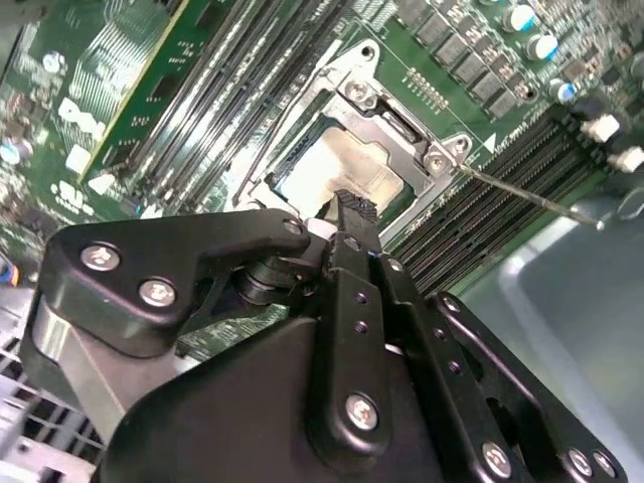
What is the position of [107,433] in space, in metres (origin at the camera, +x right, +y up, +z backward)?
(-0.034, -0.031, -0.063)

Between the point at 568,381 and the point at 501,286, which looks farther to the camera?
the point at 501,286

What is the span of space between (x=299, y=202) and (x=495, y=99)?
9.1 centimetres

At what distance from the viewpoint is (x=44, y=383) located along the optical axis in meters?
0.076

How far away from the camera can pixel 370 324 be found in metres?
0.085

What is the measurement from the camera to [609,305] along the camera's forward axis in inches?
5.95

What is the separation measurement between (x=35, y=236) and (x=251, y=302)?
15.6 centimetres

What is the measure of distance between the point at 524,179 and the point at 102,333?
17.5 cm

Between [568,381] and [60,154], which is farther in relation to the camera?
[60,154]

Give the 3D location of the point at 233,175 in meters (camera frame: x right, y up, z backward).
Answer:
(-0.039, 0.029, -0.179)

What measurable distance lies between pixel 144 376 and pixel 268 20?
0.133 meters

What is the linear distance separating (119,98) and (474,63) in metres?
0.142

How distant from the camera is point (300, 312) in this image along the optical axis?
0.343 ft

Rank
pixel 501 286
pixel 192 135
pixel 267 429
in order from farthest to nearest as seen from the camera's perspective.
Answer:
pixel 501 286, pixel 192 135, pixel 267 429

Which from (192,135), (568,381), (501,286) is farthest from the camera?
(501,286)

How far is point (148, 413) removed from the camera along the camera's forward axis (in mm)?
54

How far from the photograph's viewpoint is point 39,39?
153 millimetres

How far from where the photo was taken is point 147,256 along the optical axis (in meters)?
0.075

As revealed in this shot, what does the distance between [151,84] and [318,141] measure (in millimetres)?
66

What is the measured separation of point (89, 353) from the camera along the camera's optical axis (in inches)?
2.54

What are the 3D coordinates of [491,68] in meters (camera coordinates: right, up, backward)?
(0.067, 0.067, -0.156)

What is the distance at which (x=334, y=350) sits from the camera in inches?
2.85
